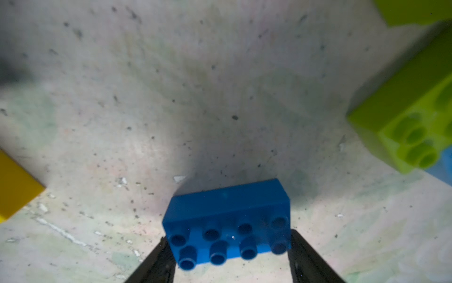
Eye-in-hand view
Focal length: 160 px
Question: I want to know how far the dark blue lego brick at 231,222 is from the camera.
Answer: I'd estimate 8.0 centimeters.

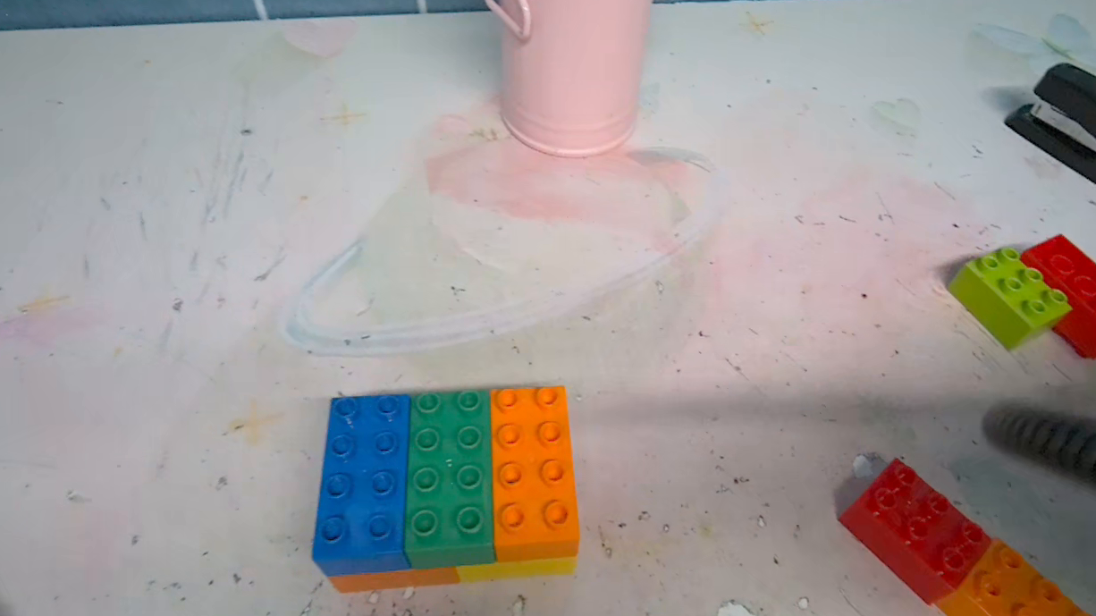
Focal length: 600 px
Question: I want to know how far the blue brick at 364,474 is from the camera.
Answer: I'd estimate 22.8 centimeters.

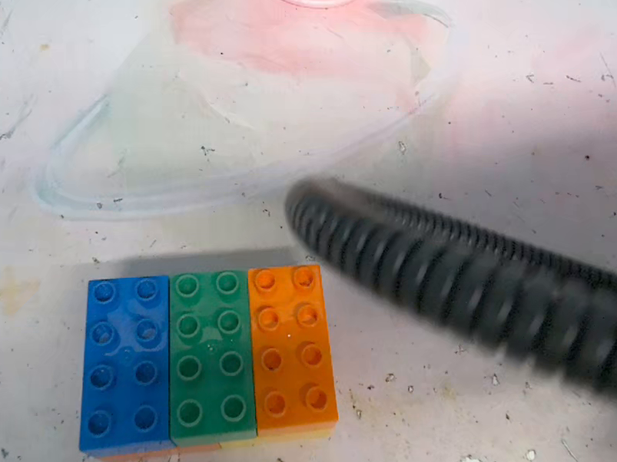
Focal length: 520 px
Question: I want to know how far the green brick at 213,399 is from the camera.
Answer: I'd estimate 19.9 centimeters.

